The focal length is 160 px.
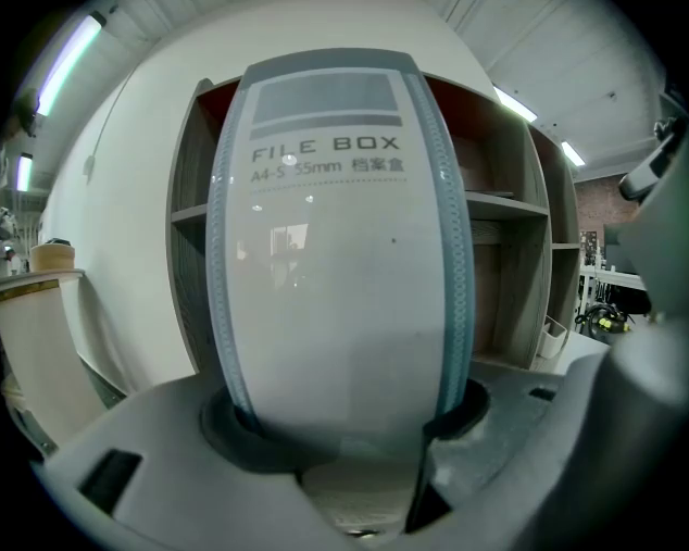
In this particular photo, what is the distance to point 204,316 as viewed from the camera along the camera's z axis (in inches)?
7.76

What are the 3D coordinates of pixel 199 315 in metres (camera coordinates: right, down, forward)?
(-0.207, 0.058, 0.187)

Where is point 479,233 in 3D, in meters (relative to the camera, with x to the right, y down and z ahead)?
(0.301, -0.094, 0.296)

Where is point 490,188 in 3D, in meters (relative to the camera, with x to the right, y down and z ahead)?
(0.353, -0.210, 0.287)

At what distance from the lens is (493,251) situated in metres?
0.305

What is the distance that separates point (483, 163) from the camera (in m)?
0.278

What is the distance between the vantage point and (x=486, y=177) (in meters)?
0.283

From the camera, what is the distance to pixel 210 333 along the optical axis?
7.98 inches

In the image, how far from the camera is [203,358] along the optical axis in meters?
0.179

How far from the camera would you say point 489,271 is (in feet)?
1.017

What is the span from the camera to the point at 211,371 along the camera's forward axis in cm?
18.6

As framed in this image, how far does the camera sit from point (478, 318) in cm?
32.1
